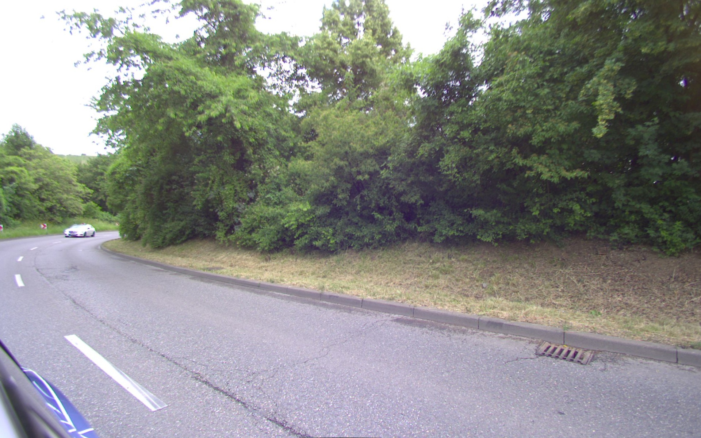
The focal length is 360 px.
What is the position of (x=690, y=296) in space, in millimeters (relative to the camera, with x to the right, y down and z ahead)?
(4688, 1047, 4947)

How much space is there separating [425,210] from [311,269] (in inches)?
130

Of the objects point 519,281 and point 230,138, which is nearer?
point 519,281

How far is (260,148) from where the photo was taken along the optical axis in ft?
43.1

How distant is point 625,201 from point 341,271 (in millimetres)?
5803

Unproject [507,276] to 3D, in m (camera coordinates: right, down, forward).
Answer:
(2.94, 1.04, 6.59)

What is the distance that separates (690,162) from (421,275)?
457 cm

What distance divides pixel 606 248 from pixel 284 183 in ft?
31.3

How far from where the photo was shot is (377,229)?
9.04 meters

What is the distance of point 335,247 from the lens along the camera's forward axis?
9.78 meters

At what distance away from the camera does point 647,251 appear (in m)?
5.87

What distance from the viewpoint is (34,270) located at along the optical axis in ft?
40.6

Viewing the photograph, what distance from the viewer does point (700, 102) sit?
19.1 feet

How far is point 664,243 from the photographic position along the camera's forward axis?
5.81 meters

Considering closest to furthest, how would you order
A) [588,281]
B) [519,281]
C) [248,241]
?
[588,281] < [519,281] < [248,241]

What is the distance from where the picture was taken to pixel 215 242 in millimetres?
14133

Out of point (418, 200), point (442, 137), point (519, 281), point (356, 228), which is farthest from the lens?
point (356, 228)

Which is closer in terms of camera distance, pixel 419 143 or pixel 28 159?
pixel 419 143

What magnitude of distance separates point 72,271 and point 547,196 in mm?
14039

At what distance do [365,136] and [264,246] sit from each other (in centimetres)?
509

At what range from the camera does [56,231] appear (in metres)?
43.2

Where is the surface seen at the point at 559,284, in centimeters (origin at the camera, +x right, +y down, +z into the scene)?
(350, 106, 594)
